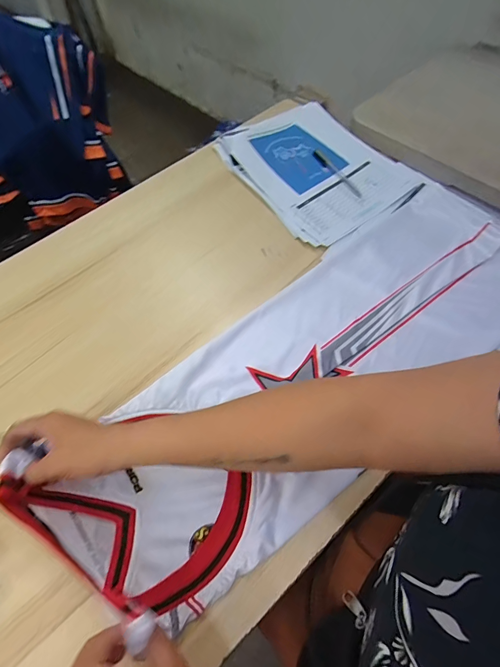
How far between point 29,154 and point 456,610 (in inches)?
44.16

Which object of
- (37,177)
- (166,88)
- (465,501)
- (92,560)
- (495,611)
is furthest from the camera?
(166,88)

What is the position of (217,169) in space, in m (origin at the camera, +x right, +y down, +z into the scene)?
(-0.059, -0.293, 0.633)

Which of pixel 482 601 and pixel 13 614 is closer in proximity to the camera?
pixel 482 601

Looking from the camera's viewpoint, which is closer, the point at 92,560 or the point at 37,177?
the point at 92,560

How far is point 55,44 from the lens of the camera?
0.77 m

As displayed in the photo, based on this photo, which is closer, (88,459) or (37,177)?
(88,459)

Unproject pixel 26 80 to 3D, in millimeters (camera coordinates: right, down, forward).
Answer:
(-480, -545, 760)

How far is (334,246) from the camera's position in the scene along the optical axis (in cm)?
55.2

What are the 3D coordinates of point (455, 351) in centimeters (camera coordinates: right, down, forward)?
(27.2, 2.4, 46.9)

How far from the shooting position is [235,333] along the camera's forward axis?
48.1cm

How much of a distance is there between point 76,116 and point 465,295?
89.2cm

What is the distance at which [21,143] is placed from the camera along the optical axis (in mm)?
855

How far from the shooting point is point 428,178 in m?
0.60

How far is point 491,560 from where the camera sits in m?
0.19

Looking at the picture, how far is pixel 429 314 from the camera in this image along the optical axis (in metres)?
0.49

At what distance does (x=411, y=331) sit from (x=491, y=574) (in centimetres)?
33.1

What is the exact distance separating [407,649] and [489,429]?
13.9 centimetres

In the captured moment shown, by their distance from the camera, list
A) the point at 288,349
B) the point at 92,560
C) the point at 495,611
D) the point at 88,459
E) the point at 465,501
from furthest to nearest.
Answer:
1. the point at 288,349
2. the point at 92,560
3. the point at 88,459
4. the point at 465,501
5. the point at 495,611

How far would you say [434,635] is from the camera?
0.20 m

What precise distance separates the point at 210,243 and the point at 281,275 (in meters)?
0.12

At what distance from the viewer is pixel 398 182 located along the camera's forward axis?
589 millimetres

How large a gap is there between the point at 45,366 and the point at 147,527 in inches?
10.53
